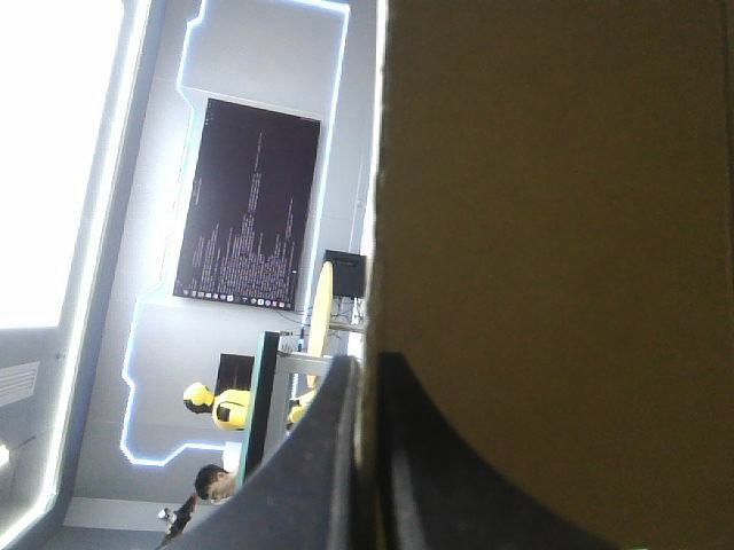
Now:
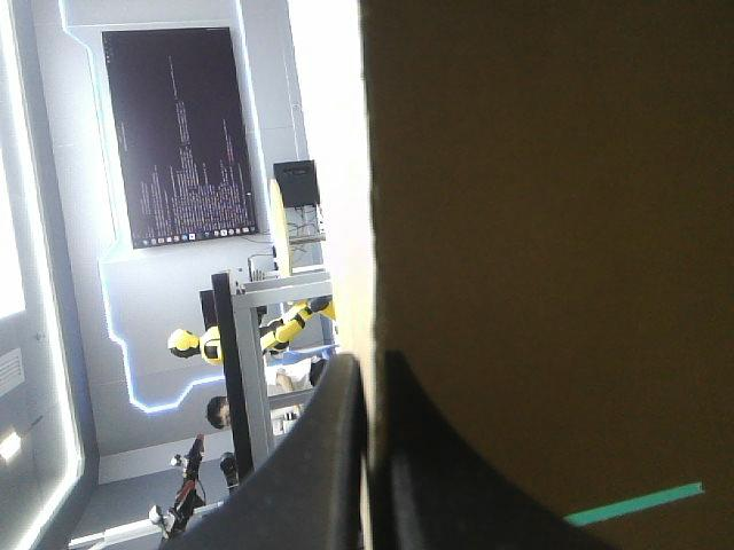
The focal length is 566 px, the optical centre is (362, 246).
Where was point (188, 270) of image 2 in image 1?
[216, 331]
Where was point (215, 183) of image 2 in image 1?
[266, 254]
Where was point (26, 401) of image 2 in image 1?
[27, 417]
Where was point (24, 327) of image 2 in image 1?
[50, 342]
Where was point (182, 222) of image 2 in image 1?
[225, 282]
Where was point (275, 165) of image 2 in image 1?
[327, 251]
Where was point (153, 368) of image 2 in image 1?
[152, 418]
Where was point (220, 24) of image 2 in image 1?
[314, 117]
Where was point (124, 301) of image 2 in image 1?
[146, 344]
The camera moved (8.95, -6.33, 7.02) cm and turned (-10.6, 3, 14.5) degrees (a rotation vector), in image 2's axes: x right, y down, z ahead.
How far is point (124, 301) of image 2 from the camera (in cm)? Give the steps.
In image 1: (146, 344)
Lens distortion: small
Without the rotation = (146, 344) rotated by (10.6, -3, -14.5) degrees = (136, 295)
Shift in x = 136 - 124 = 12 px
Pixels from centre = 136 - 362 = -226 px
Depth = (focal length × move right - pixels from centre × move ahead) / shift = (566 × 8.95 - (-226) × 7.02) / 12 = (5065.7 - (-1586.52)) / 12 = 6652.22 / 12 = 554.4 cm
